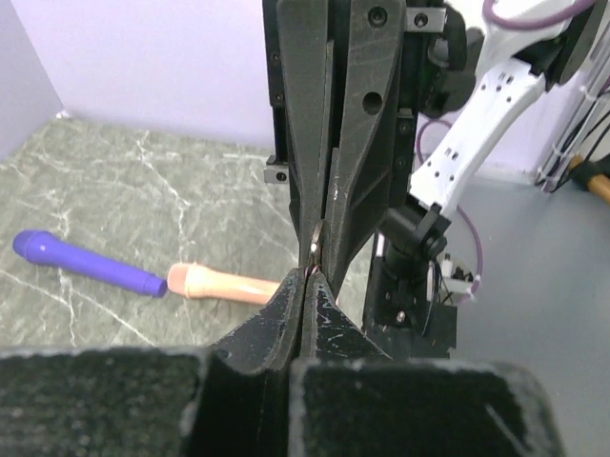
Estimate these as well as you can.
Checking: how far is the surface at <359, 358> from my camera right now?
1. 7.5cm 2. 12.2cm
1
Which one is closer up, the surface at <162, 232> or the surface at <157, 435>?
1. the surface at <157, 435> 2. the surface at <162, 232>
1
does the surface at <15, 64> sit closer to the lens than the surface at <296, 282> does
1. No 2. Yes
1
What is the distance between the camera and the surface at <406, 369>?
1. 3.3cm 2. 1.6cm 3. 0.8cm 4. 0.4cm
1
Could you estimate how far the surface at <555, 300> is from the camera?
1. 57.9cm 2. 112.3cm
1
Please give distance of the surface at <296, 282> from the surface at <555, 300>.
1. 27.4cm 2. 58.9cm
2
